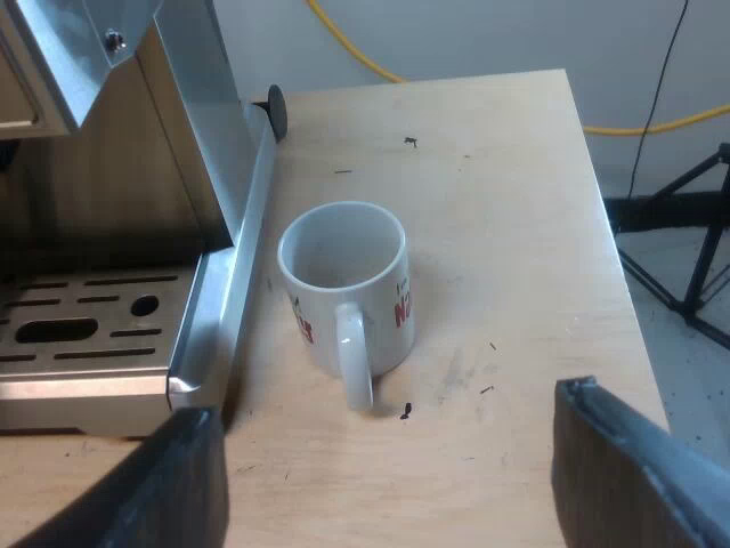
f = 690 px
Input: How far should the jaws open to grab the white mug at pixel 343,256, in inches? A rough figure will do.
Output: 3 in
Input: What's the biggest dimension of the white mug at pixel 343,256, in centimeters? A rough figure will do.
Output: 12 cm
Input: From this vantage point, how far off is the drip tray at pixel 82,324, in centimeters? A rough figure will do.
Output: 47 cm
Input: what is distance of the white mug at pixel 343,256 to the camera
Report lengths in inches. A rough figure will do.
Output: 19 in
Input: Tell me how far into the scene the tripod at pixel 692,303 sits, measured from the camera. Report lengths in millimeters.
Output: 1339 mm
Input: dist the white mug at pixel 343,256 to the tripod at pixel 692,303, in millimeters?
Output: 1061 mm
